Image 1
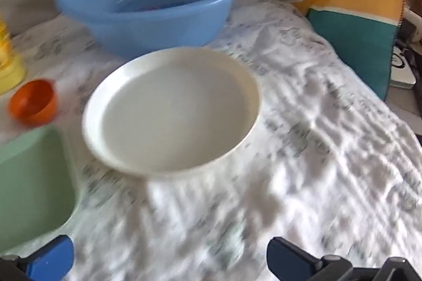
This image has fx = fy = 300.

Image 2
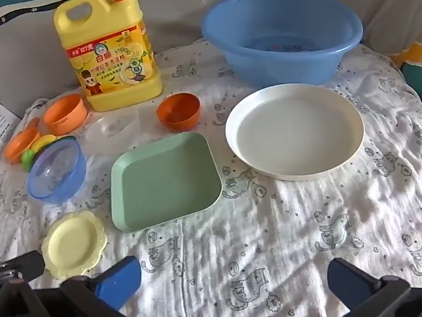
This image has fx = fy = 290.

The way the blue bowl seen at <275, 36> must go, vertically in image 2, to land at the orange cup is down.
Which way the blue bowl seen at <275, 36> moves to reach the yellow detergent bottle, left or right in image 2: left.
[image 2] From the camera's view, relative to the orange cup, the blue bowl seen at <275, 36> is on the right.
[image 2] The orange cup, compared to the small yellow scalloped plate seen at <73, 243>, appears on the right side in the image.
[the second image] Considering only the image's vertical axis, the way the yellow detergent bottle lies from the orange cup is up.
